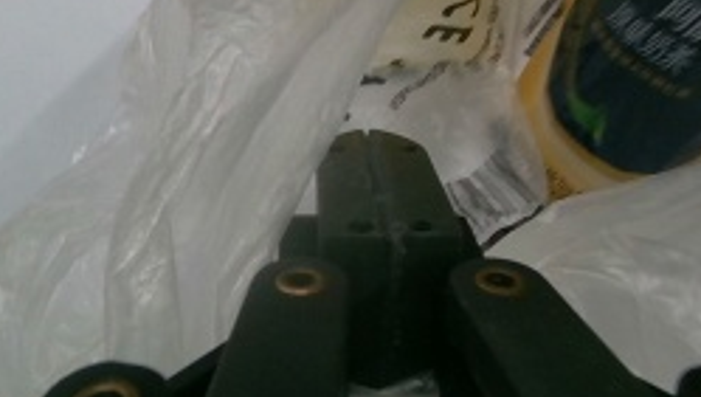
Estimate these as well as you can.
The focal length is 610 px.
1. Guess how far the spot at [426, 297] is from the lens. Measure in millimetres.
83
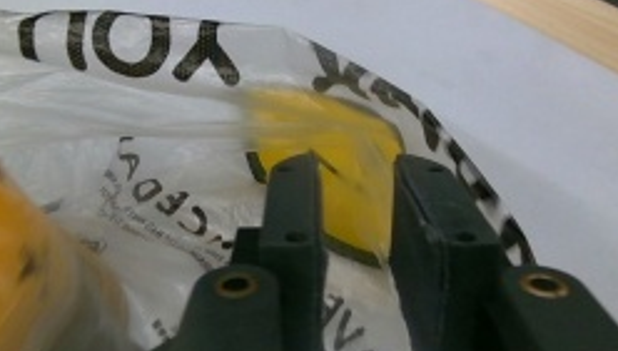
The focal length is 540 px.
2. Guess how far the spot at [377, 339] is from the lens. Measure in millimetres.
193
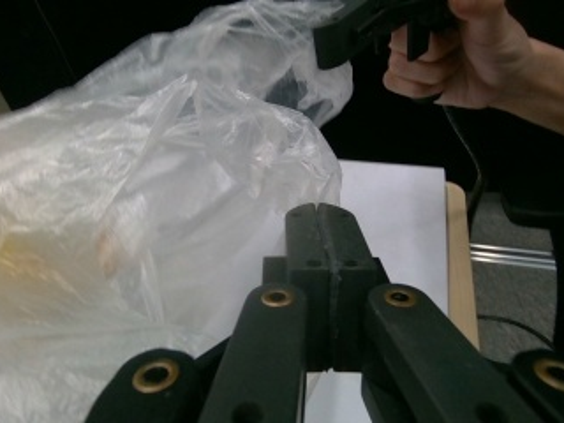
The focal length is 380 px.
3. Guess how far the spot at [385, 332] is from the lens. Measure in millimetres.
65
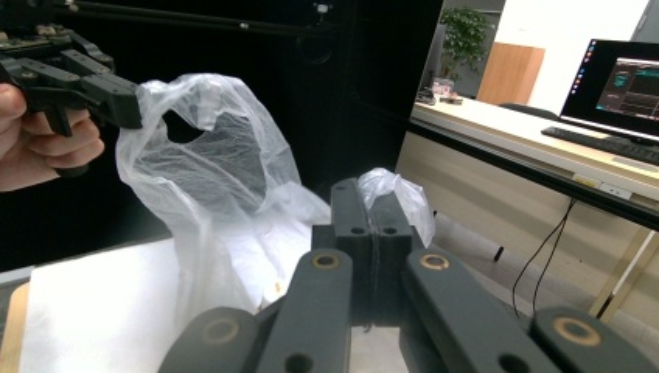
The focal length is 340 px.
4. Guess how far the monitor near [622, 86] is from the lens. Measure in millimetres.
1385
